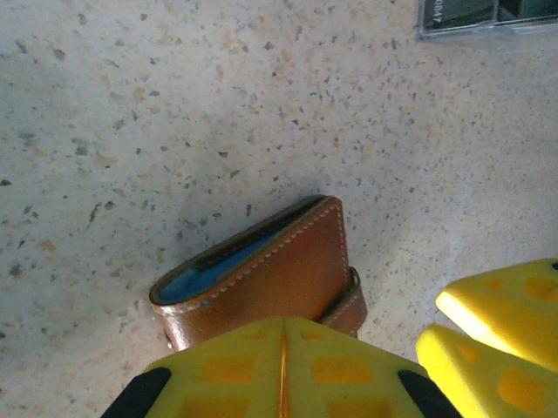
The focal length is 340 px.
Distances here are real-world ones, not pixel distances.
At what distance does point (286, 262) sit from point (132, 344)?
5.3 cm

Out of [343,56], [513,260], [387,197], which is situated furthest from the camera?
[513,260]

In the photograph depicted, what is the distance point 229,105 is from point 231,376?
2.97 inches

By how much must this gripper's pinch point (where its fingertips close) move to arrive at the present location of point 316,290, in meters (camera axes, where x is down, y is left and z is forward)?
(-0.004, -0.012, 0.033)

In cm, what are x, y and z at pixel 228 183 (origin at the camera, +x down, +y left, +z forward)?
(-0.8, 1.6, 11.1)

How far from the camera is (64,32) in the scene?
75 mm

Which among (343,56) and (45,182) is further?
(343,56)

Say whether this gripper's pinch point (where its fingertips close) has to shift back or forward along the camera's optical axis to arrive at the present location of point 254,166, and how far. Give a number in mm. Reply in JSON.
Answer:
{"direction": "forward", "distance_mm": 22}

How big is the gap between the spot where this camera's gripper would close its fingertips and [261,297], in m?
0.017

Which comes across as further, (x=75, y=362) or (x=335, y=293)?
(x=335, y=293)

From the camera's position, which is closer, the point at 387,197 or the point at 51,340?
the point at 51,340

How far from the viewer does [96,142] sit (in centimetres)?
8.4

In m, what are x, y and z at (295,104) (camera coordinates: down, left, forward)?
(-0.037, -0.006, 0.120)

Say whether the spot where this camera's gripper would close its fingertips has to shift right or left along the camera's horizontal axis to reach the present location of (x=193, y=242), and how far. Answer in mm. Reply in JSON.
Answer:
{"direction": "left", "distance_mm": 28}

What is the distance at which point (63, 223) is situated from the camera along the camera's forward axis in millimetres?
84

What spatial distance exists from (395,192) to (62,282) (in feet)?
0.479

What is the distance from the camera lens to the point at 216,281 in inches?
3.86

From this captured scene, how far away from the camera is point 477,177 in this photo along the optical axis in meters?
0.232

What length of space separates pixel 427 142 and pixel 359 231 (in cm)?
6.5

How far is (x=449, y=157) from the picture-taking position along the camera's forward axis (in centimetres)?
20.0

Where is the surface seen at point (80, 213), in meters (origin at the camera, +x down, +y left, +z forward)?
(0.001, 0.050, 0.086)

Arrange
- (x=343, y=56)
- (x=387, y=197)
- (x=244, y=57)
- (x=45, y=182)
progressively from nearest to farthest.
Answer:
(x=45, y=182) < (x=244, y=57) < (x=343, y=56) < (x=387, y=197)

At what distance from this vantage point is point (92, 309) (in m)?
0.093

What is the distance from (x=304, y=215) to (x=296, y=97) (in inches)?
1.64

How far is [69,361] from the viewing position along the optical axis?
0.092 meters

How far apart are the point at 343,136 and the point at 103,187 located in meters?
0.092

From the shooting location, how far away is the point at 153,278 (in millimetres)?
102
